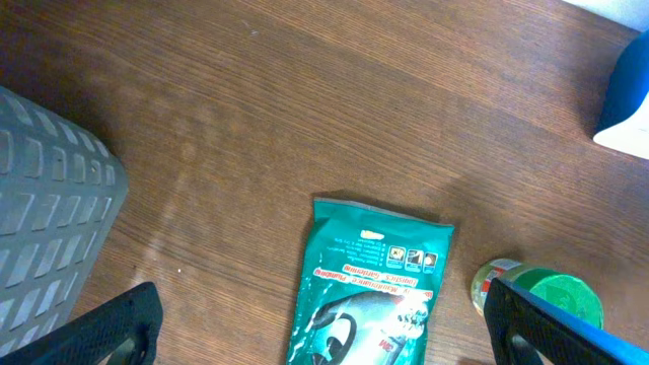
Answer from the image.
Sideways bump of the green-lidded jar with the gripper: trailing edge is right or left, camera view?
left

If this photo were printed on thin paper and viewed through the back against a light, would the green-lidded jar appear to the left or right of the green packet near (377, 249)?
left

